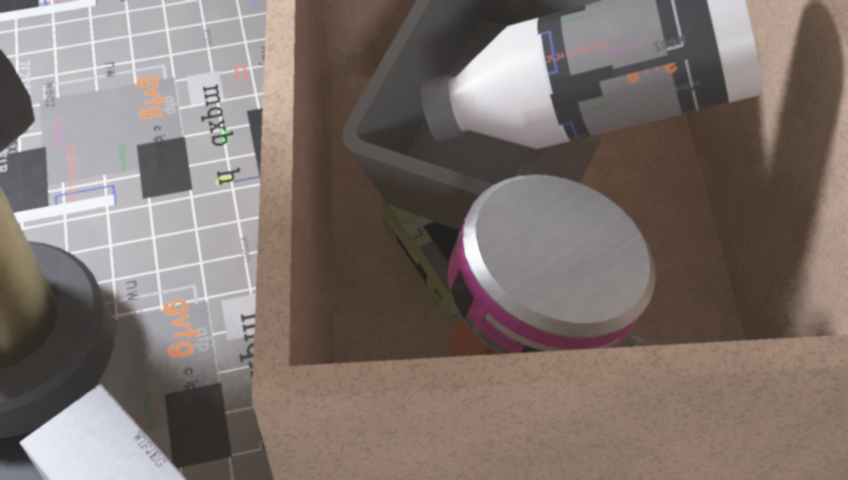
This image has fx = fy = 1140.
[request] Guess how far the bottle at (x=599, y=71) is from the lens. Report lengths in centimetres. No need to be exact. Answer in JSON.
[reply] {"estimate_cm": 50}
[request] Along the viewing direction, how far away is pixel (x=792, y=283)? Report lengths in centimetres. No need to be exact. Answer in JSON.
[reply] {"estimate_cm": 57}
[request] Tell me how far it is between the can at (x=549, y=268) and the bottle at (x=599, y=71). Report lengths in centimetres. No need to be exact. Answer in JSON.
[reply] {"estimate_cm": 9}
